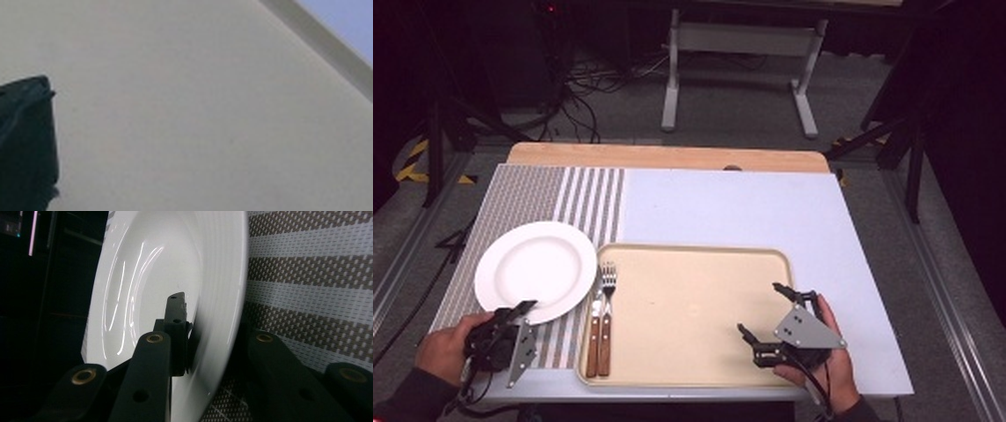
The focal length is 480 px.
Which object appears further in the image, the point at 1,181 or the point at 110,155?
the point at 110,155

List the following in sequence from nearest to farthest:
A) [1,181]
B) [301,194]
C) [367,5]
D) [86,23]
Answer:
[1,181], [301,194], [86,23], [367,5]

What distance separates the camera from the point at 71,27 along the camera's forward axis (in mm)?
205

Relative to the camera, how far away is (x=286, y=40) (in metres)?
0.249

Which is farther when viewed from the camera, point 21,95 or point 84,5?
point 84,5

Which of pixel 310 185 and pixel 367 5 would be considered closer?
pixel 310 185

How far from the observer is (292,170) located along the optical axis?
7.60 inches

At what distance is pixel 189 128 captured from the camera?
0.190 m

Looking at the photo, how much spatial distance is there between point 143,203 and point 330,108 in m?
0.108

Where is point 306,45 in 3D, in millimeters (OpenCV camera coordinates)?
(65, -33, 252)

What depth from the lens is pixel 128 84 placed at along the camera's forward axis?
7.67 inches

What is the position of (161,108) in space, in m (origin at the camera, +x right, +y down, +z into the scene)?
(-0.010, 0.001, 0.192)

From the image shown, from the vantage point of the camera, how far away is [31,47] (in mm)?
191

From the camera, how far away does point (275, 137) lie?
20.2cm

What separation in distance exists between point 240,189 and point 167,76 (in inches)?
2.31

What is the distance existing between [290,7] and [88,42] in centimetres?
11.7

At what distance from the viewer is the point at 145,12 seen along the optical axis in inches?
8.95

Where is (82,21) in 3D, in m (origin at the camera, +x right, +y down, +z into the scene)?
(-0.045, -0.037, 0.210)

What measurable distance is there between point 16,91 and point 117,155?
8.6cm

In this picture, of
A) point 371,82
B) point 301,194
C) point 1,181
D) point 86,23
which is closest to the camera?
point 1,181

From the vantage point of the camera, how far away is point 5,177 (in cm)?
7.6

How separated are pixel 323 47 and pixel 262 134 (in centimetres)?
7.7

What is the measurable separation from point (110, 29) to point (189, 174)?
0.253 ft
